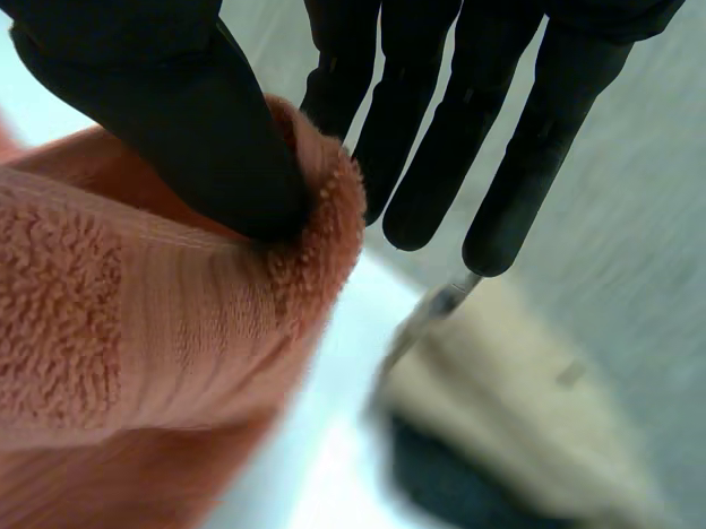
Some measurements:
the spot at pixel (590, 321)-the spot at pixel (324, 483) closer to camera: the spot at pixel (324, 483)
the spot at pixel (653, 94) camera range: 59 centimeters
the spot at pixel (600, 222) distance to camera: 65 centimeters
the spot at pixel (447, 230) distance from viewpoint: 70 centimeters
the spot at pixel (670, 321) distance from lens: 66 centimeters
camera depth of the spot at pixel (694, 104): 58 centimeters
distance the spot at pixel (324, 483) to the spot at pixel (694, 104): 65 centimeters
